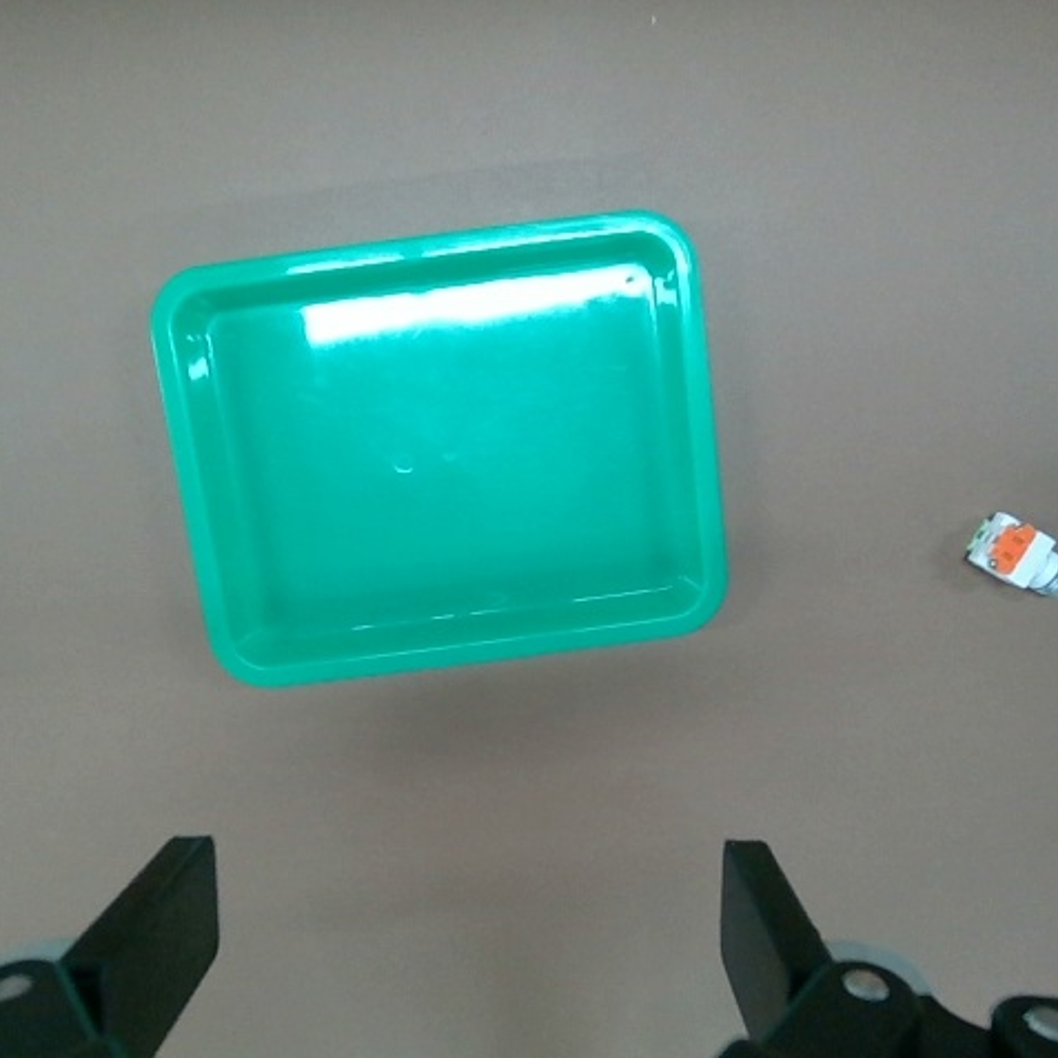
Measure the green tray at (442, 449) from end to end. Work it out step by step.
Actual size ≈ 33.0 cm
Edges: (180, 484), (712, 416)
Size in the image = √((712 - 180)² + (484 - 416)²) = 536 px
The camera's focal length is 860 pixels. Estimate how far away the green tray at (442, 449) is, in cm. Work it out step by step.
Distance from the camera = focal length · actual size / size in the image = 860 · 33.0 / 536 = 52.9 cm
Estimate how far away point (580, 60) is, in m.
0.522
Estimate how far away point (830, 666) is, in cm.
58.5
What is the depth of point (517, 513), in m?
0.563
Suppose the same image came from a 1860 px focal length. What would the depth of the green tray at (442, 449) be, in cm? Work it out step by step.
Distance from the camera = focal length · actual size / size in the image = 1860 · 33.0 / 536 = 114.5 cm
